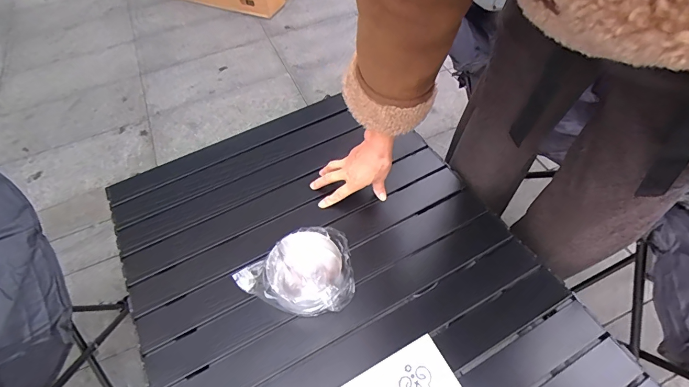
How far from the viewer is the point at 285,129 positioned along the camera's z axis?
79.4 cm

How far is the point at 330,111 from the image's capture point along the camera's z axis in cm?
81.2

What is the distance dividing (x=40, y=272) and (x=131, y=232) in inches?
8.33

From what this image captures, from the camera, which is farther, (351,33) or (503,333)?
(351,33)

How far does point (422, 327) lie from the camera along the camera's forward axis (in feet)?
1.793

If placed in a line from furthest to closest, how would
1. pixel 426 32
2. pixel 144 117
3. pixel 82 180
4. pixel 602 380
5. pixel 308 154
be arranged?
pixel 144 117 > pixel 82 180 > pixel 308 154 > pixel 602 380 > pixel 426 32

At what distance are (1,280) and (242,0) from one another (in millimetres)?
1434

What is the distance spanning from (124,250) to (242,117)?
0.878 m

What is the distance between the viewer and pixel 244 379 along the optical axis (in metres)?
0.517

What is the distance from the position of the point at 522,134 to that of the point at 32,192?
1488 mm

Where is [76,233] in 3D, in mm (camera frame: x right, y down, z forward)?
(-834, 125, 1173)

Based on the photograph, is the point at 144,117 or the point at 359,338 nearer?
the point at 359,338

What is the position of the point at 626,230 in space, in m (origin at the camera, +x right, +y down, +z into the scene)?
(0.410, 0.054, 0.548)

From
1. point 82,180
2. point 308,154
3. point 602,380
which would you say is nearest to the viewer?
point 602,380

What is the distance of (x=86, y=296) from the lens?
104.2 centimetres

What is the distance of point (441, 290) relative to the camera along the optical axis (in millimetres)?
578

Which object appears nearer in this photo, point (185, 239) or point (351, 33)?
point (185, 239)

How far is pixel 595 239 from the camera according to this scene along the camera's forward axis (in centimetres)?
56.6

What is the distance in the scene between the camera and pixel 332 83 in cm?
145.6

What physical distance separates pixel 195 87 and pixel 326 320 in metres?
1.304

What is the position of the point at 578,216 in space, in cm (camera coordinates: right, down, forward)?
(34.3, 3.3, 55.3)

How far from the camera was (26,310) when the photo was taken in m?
0.688

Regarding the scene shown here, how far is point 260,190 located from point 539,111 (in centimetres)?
47.5
